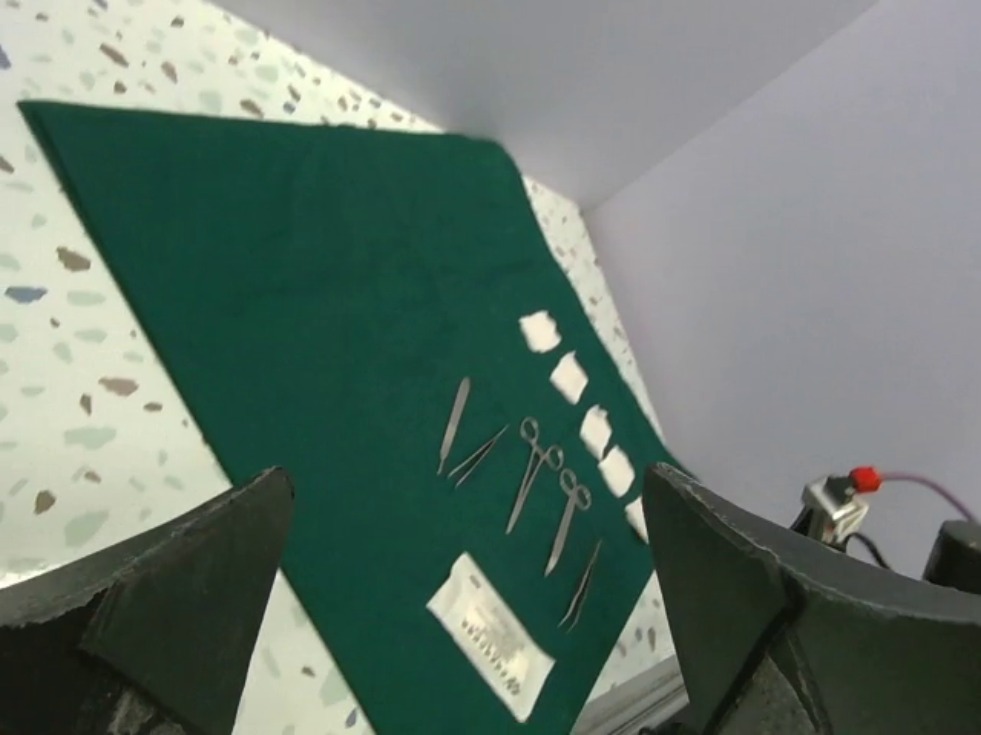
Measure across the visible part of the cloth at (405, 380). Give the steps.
Physical size ≈ 60.7 cm
Opposite edges: (257, 121), (586, 697)
Size in the image = √((586 - 257)² + (697 - 121)²) = 663 px
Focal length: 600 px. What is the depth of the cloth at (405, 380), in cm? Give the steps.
Depth = focal length · physical size / size in the image = 600 · 60.7 / 663 = 54.9 cm
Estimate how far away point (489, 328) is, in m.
0.677
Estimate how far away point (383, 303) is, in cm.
56.4
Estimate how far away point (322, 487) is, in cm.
43.2
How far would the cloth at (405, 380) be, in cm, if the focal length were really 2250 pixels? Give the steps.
Depth = focal length · physical size / size in the image = 2250 · 60.7 / 663 = 206.0 cm
